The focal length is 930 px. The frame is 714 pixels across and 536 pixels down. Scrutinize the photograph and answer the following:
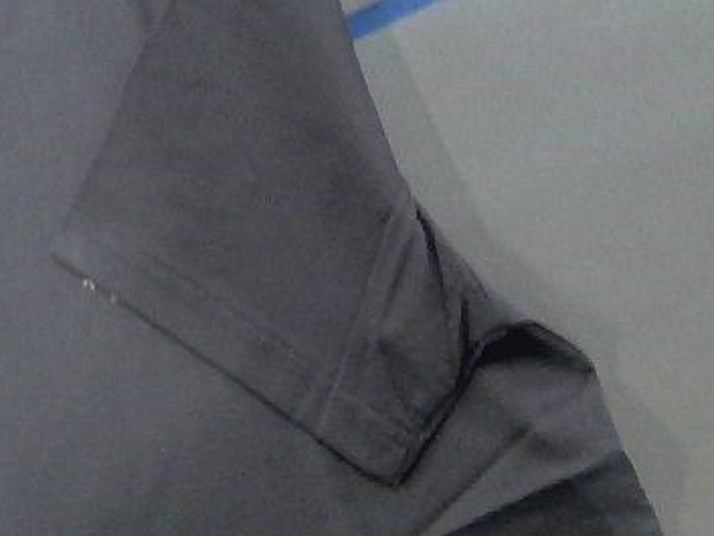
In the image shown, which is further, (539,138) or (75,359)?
(75,359)

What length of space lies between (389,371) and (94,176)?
0.146 metres

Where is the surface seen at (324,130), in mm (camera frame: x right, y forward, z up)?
(-12, 351, 51)

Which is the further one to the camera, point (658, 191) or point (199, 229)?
point (199, 229)

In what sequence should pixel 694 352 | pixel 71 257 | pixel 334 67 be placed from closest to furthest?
pixel 694 352, pixel 334 67, pixel 71 257

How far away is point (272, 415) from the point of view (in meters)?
0.353

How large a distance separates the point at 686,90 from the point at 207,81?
17.3 centimetres

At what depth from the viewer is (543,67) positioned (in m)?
0.330

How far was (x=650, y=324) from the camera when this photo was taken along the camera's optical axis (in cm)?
31.9

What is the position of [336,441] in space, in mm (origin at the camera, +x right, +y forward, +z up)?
(-8, 345, -65)

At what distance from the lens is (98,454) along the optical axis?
37.7 cm

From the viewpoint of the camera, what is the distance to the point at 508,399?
330 mm

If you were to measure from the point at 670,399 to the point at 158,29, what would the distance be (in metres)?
0.236

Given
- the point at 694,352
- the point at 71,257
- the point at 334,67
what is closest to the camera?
the point at 694,352

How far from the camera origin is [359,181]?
34.7 centimetres

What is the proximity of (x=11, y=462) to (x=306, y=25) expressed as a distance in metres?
0.220

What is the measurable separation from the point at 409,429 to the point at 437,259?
0.205 feet

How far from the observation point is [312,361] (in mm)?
349

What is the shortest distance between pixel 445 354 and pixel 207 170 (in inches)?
4.60

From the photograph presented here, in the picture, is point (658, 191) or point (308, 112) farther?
point (308, 112)

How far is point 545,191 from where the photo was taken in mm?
330

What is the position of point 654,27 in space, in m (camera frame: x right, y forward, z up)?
(0.098, 0.320, 0.079)

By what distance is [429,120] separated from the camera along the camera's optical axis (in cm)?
34.1
